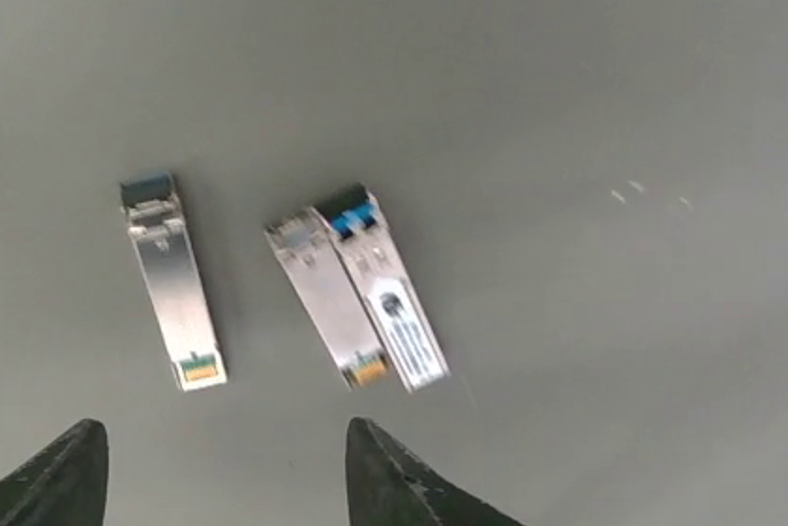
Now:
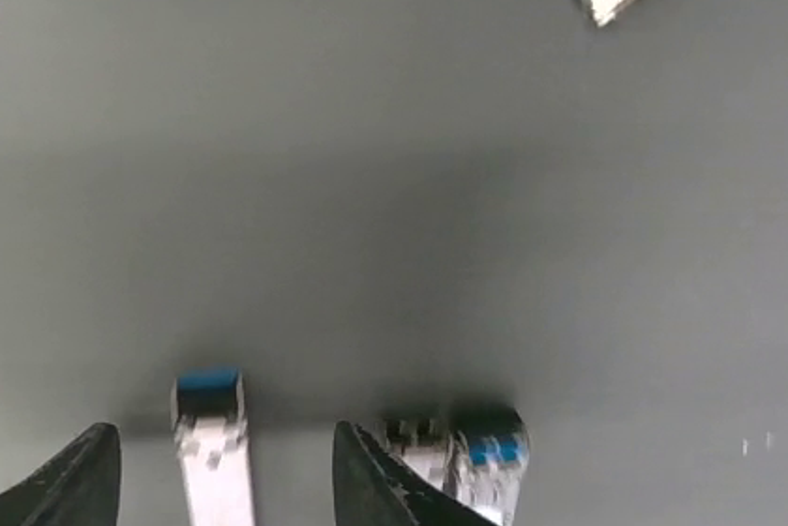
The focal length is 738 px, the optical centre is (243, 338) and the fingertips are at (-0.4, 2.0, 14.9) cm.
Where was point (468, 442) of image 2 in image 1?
[328, 220]
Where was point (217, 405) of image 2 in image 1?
[154, 194]
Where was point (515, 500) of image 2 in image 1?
[399, 260]
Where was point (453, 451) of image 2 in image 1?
[324, 231]
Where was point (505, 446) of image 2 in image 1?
[361, 212]
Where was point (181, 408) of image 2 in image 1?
[125, 200]
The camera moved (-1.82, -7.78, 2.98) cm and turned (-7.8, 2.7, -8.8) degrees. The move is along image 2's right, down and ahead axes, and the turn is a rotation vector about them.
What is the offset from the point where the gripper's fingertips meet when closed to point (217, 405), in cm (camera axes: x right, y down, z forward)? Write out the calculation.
In image 1: (154, 194)
Lens distortion: small
With the camera's turn undone = (154, 194) rotated by (7.8, -2.7, 8.8) degrees = (147, 70)
Shift in y = 70 - 405 = -335 px
Pixels from centre = 70 - 338 = -268 px
Depth = (focal length * move down - pixels from centre * move ahead) / shift = (738 * (-7.78) - (-268) * 2.98) / (-335) = (-5741.64 - (-798.64)) / (-335) = -4943 / (-335) = 14.8 cm
Right of the camera = (x - centre x) * depth / focal length = (217 - 243) * 14.8 / 738 = -0.5 cm
Down from the camera = (y - centre y) * depth / focal length = (405 - 338) * 14.8 / 738 = 1.3 cm
From the fingertips = (right, down, depth) - fingertips = (-0.5, 1.3, 14.8) - (-0.4, 2.0, 14.9) = (-0.1, -0.7, -0.1) cm
Between the fingers? yes
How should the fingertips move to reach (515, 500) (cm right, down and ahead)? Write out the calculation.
In image 1: (399, 260)
Lens distortion: small
With the camera's turn undone = (399, 260) rotated by (7.8, -2.7, 8.8) degrees = (384, 181)
Shift in y = 181 - 500 = -319 px
Pixels from centre = 181 - 338 = -157 px
Depth = (focal length * move down - pixels from centre * move ahead) / shift = (738 * (-7.78) - (-157) * 2.98) / (-319) = (-5741.64 - (-467.86)) / (-319) = -5273.78 / (-319) = 16.5 cm
Right of the camera = (x - centre x) * depth / focal length = (515 - 243) * 16.5 / 738 = 6.1 cm
Down from the camera = (y - centre y) * depth / focal length = (500 - 338) * 16.5 / 738 = 3.6 cm
From the fingertips = (right, down, depth) - fingertips = (6.1, 3.6, 16.5) - (-0.4, 2.0, 14.9) = (6.5, 1.6, 1.6) cm
Between the fingers? no
